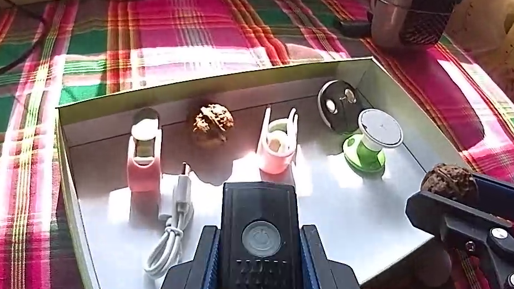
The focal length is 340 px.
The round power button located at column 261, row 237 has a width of 1.3 centimeters.
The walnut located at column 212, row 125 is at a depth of 19.9 centimeters.
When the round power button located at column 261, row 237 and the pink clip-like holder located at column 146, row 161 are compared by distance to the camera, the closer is the round power button.
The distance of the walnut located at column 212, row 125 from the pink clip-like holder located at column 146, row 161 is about 4.5 centimeters.
